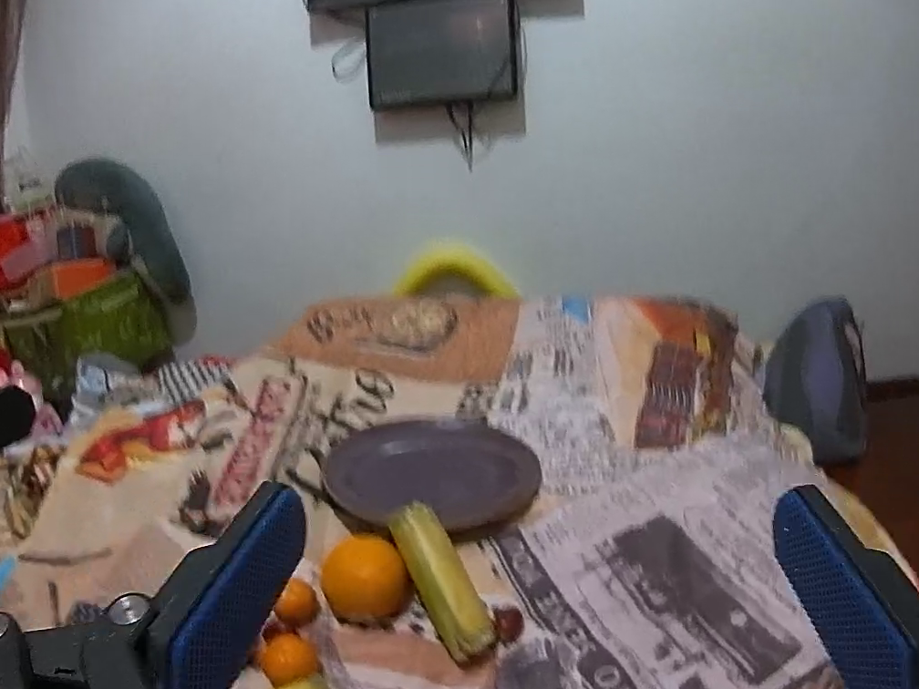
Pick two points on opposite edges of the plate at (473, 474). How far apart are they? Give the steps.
True size ≈ 19.0 cm
Edge pixels: (323, 476), (541, 476)
Size in the image = 541 − 323 = 218 px
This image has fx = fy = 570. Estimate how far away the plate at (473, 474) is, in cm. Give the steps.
Distance = focal length × true size ÷ size in the image = 570 × 19.0 ÷ 218 = 49.7 cm
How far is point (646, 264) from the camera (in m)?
1.552
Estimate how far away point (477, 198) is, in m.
1.496
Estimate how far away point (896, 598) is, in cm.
7.0
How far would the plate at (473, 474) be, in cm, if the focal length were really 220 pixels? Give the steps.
Distance = focal length × true size ÷ size in the image = 220 × 19.0 ÷ 218 = 19.2 cm
